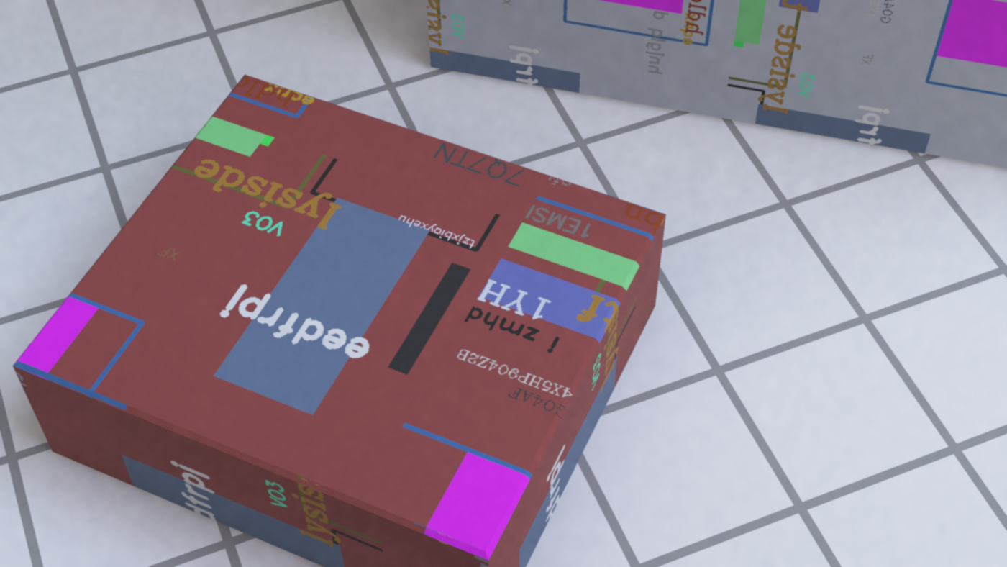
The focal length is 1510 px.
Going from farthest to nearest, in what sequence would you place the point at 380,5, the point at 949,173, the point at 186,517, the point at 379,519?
the point at 380,5 > the point at 949,173 > the point at 186,517 > the point at 379,519

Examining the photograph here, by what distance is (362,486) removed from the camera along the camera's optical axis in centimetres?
22.6

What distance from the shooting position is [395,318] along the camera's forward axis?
0.245 meters

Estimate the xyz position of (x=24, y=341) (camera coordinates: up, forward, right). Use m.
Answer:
(-0.011, 0.277, -0.088)

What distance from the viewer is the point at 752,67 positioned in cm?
29.7

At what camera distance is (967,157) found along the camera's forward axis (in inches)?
11.86

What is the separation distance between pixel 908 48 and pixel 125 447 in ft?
0.523

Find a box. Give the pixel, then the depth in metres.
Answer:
(349,337), 0.243 metres

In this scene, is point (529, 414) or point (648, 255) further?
point (648, 255)

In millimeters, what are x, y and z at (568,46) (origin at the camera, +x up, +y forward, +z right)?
(48, 305, 13)

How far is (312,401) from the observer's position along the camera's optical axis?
23.6 cm

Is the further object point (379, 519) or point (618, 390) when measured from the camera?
point (618, 390)

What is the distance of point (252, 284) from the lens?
25.0cm

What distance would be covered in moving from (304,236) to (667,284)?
2.79 inches

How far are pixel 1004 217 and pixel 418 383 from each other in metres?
0.127

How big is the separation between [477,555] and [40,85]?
0.521ft

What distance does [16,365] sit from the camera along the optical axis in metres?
0.241

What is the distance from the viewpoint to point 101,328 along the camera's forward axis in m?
0.245
